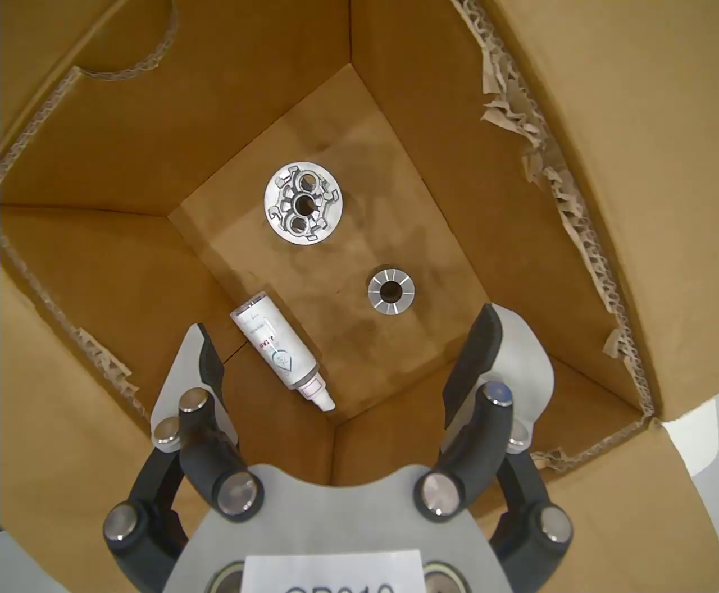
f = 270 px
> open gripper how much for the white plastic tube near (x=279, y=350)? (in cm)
3.7 cm
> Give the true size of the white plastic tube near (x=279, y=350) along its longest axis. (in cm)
13.8 cm
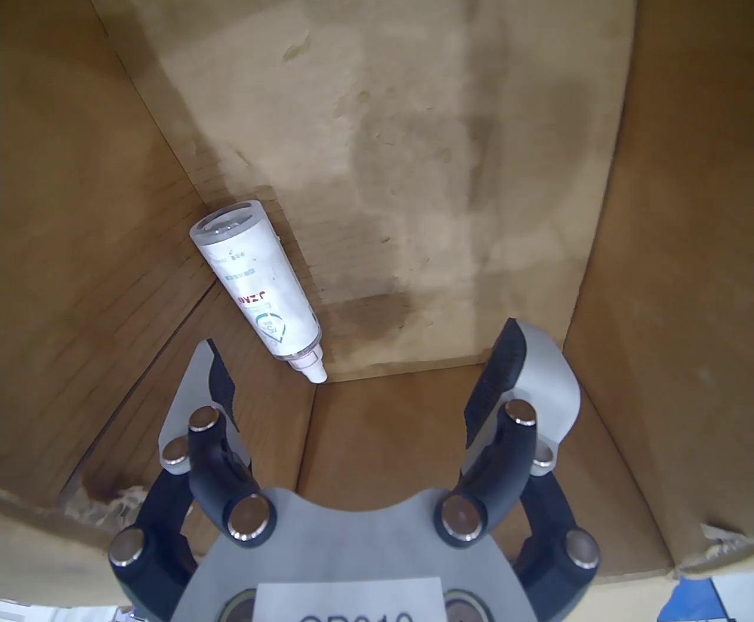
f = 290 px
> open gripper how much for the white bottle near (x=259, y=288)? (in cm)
3.8 cm
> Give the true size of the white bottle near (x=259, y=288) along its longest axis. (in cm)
13.7 cm
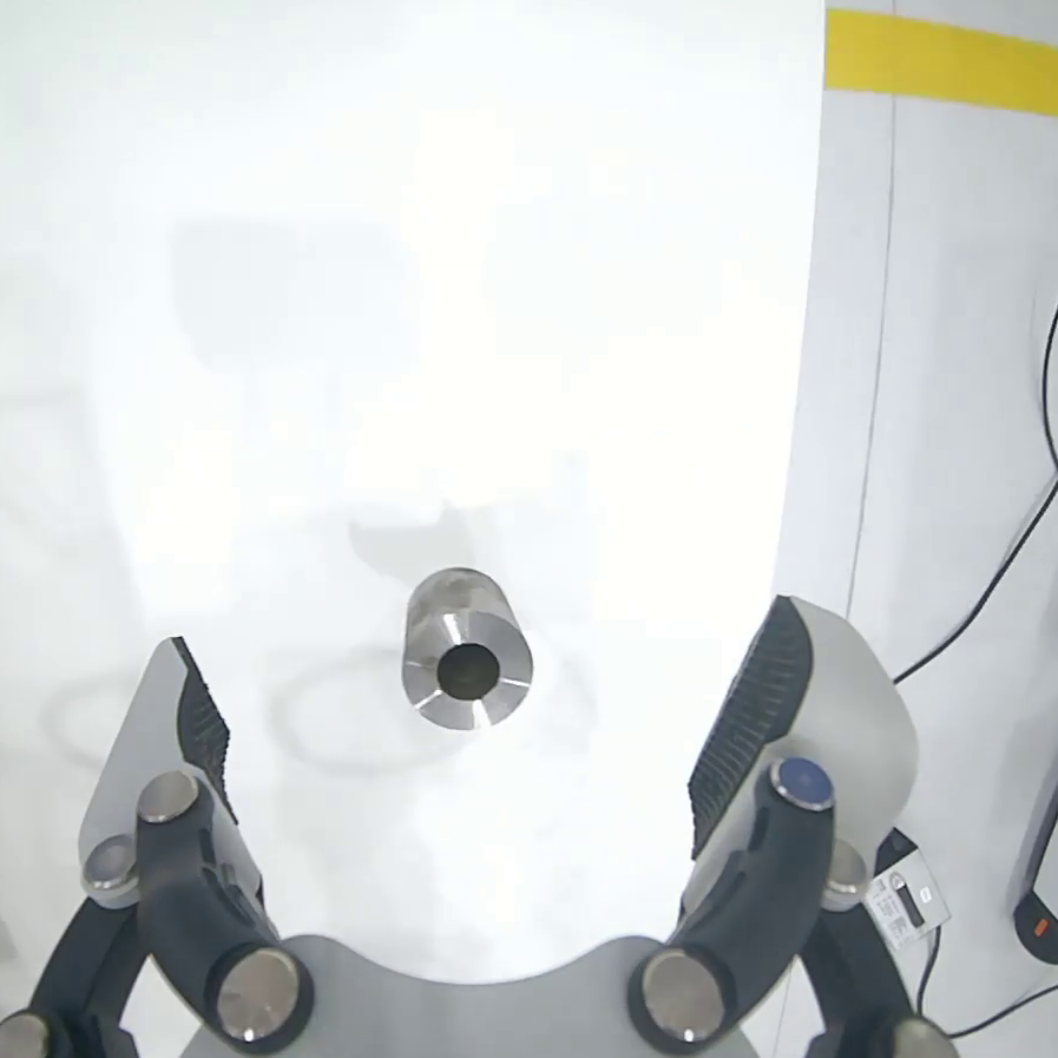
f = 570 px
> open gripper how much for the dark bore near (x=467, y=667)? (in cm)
1.7 cm
